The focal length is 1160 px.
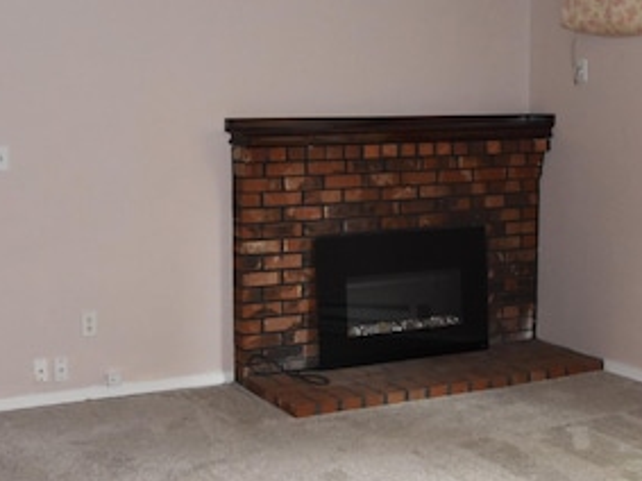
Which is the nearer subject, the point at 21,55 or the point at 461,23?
the point at 21,55

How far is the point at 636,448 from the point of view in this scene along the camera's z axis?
4594 millimetres

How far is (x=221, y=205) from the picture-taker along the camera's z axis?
5537 millimetres

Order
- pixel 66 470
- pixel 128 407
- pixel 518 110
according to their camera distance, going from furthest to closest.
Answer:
pixel 518 110 > pixel 128 407 > pixel 66 470

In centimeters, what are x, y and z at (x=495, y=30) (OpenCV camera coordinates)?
(92, -111, 606)

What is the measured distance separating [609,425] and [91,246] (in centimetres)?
241

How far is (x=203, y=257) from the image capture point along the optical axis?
553cm

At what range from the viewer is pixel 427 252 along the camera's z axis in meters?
5.86

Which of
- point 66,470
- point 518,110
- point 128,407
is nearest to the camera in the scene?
point 66,470

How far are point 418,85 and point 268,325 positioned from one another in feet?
4.78

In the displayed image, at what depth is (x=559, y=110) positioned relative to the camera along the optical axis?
601 centimetres

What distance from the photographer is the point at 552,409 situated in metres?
5.13

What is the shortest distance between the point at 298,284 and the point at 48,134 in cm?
137

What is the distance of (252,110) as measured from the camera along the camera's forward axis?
5534 millimetres

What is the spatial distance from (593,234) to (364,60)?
4.77 feet

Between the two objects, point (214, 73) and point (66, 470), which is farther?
point (214, 73)

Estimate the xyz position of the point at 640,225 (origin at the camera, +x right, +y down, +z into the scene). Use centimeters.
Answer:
(153, -7, 552)

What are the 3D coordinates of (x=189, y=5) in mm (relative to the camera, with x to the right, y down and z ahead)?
(-610, -1089, 5335)

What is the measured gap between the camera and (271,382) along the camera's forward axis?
17.8 feet

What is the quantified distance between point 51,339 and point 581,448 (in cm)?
237

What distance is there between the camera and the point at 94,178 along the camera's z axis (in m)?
5.26

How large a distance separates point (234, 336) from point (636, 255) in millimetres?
1974
